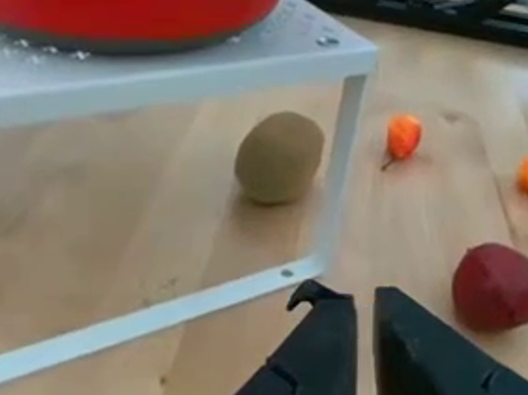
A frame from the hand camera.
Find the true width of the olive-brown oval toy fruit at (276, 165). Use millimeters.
49

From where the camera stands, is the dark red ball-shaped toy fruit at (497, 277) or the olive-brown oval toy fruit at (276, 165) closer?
dark red ball-shaped toy fruit

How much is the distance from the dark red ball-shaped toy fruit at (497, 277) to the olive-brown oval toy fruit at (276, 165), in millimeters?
145

